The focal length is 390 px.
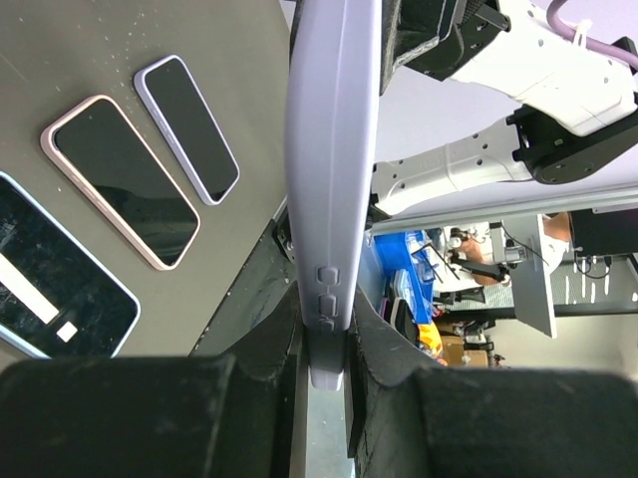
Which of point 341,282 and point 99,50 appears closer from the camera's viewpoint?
point 341,282

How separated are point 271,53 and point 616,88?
1.567 feet

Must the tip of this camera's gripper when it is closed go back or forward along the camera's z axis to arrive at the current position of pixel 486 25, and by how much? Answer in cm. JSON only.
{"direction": "forward", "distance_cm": 10.7}

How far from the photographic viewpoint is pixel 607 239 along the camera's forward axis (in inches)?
36.74

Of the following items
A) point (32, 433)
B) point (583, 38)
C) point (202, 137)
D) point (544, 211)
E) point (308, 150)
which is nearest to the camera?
point (32, 433)

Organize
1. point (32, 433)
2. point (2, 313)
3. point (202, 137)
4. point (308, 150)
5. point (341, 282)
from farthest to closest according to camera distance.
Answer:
1. point (202, 137)
2. point (2, 313)
3. point (341, 282)
4. point (308, 150)
5. point (32, 433)

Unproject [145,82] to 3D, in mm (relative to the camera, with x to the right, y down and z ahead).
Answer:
(-167, -147, 360)

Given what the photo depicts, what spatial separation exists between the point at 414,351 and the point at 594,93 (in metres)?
0.364

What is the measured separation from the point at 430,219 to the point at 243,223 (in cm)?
54.0

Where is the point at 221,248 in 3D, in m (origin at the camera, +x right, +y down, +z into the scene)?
(-0.118, 0.010, 0.451)

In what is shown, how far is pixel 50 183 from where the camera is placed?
10.99 inches

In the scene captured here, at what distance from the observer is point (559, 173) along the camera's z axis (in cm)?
41.9

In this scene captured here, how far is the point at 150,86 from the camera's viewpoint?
0.364 m

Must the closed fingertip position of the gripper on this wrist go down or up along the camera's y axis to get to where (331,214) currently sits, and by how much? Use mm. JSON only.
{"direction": "up", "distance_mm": 24}

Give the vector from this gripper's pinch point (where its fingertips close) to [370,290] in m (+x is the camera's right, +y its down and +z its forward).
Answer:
(0.107, 0.100, 0.765)

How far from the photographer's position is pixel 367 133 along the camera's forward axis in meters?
0.063

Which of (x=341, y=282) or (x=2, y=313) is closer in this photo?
(x=341, y=282)

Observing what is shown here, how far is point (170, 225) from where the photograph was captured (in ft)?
1.218

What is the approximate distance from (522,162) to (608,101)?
0.342ft

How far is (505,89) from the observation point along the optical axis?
12.79 inches

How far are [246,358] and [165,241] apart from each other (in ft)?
1.041

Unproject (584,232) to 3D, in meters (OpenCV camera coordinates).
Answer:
(0.645, -0.018, 0.955)

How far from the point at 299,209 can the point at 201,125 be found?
1.307 ft

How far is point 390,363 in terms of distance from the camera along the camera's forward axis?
7.3cm

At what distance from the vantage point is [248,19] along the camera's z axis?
0.570m

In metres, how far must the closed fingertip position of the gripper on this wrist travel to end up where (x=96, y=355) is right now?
0.226

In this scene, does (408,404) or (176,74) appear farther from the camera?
(176,74)
